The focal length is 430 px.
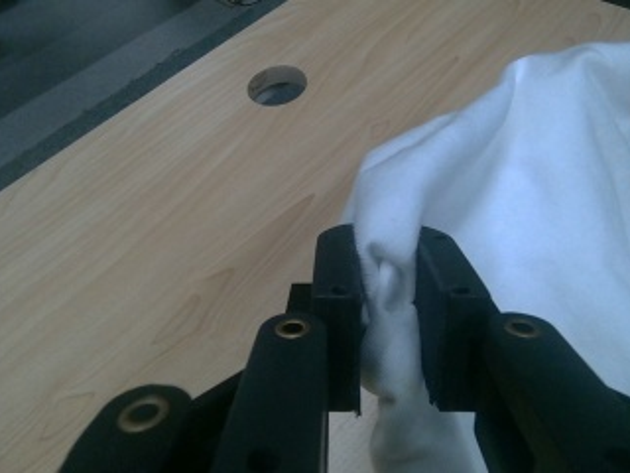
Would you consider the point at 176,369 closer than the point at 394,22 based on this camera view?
Yes

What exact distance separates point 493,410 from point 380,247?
1.58 inches

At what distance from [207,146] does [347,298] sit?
0.27 metres

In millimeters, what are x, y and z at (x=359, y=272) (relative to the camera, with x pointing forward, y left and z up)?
(88, -9, -8)

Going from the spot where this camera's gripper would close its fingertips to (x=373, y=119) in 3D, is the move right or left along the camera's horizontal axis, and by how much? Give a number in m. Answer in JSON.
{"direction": "right", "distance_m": 0.028}

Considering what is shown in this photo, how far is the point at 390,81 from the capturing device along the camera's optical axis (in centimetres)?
33.7

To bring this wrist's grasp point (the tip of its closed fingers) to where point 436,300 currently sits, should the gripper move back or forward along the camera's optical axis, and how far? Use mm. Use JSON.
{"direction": "back", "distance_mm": 33}

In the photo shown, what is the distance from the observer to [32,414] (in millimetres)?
235

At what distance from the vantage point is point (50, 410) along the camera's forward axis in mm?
235

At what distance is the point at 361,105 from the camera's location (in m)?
0.33

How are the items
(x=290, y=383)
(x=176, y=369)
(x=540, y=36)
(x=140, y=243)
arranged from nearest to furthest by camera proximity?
1. (x=290, y=383)
2. (x=176, y=369)
3. (x=140, y=243)
4. (x=540, y=36)

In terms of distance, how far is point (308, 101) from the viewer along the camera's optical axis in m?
0.34

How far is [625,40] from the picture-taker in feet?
1.08

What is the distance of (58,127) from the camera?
4.253 ft

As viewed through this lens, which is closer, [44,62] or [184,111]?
[184,111]

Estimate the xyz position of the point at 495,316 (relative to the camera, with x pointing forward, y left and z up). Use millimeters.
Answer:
(71, -31, -14)

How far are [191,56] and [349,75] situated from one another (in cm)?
122.5

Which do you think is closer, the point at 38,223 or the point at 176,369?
the point at 176,369

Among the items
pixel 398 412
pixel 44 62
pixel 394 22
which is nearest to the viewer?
pixel 398 412

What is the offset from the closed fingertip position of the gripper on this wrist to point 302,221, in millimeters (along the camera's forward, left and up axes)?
(165, 23, 17)

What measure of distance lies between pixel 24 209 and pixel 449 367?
0.34 meters

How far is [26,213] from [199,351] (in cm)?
17.8

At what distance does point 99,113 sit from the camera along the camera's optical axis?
1306 millimetres

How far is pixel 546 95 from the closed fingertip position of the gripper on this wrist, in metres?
0.09

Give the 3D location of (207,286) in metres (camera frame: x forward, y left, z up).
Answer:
(0.261, 0.064, -0.030)

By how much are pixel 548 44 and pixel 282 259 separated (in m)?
0.28

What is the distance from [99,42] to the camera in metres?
1.50
